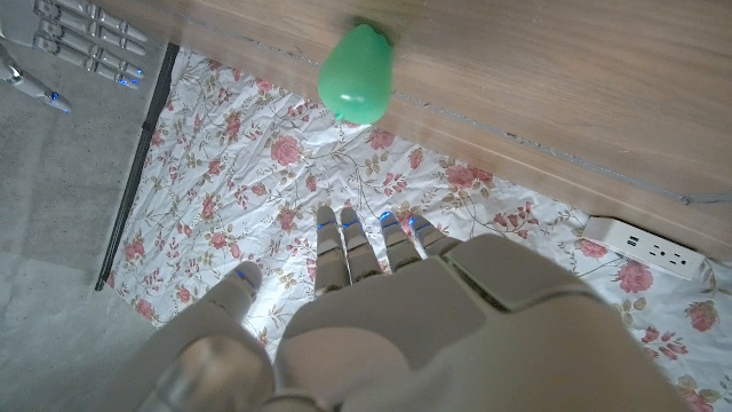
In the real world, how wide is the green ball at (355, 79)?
about 6.2 cm
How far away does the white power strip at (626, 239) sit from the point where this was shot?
about 45.4 cm
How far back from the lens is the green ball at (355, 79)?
about 22.1 cm
